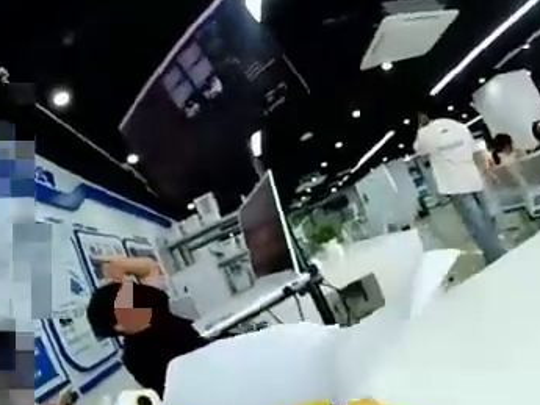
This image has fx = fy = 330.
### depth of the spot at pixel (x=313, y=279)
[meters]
0.742 m

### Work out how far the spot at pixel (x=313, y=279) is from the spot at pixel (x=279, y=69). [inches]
19.2 in

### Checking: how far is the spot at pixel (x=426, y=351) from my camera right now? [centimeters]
37.8 cm

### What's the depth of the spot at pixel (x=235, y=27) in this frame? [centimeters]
70.6 cm

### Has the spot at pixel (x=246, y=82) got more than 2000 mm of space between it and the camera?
nope

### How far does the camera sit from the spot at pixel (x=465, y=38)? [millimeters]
3473 mm

